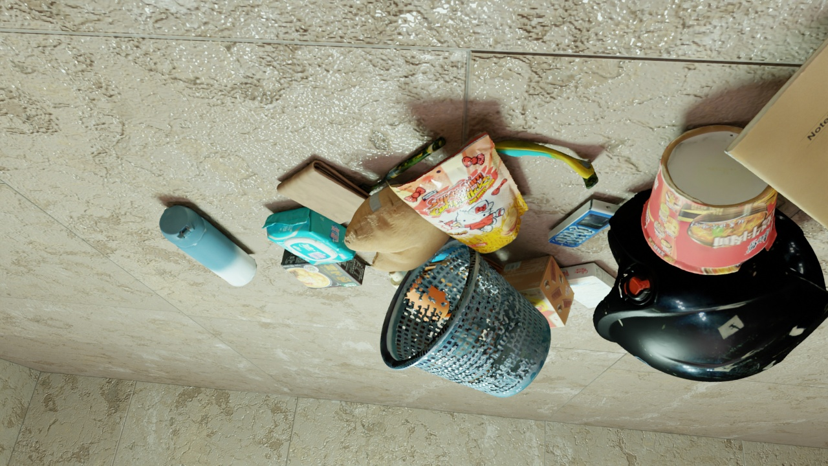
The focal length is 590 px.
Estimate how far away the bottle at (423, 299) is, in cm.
107.1
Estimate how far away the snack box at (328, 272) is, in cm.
107.3
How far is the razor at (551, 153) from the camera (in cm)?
68.8
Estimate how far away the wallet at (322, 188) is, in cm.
82.7
